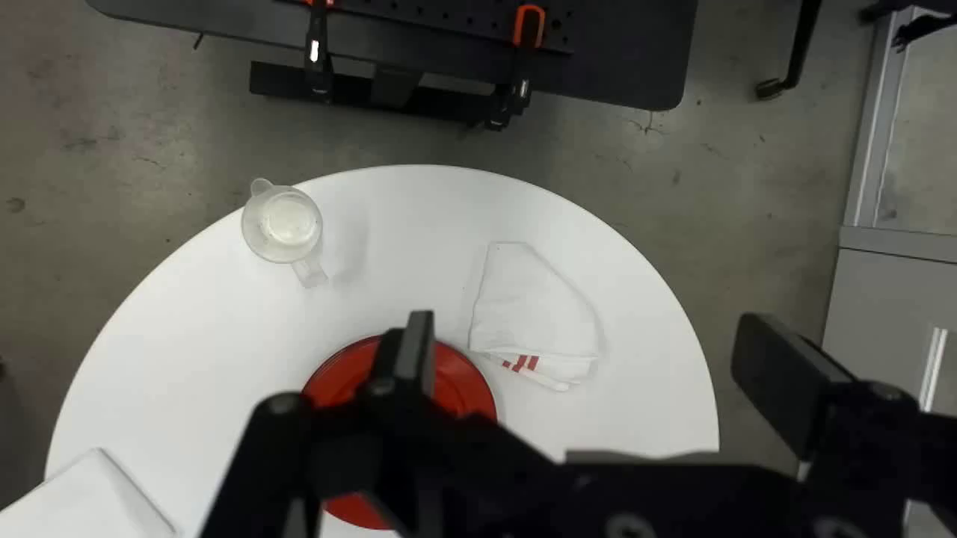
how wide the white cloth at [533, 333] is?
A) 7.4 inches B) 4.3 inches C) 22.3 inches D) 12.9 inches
A) 7.4 inches
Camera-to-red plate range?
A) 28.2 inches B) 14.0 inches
A) 28.2 inches
